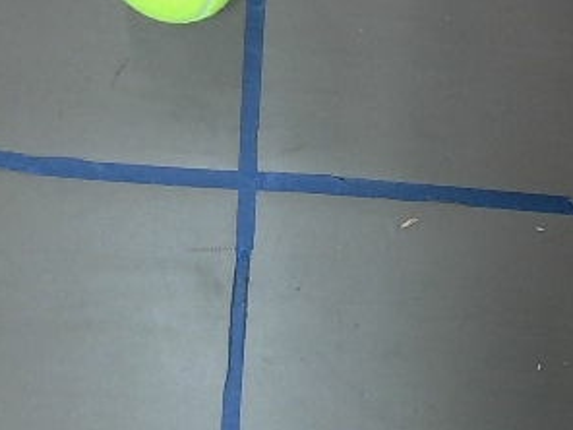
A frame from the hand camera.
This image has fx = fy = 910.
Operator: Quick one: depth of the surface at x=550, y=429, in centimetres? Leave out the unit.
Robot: 49.5
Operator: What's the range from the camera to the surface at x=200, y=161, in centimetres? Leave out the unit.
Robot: 49.1
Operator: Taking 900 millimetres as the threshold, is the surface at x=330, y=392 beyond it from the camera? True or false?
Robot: False
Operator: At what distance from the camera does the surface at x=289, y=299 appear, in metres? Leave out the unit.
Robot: 0.497
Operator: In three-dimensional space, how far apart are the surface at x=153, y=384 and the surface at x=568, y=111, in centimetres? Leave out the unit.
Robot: 27.0
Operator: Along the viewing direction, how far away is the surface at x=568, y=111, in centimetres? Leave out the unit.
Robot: 47.3
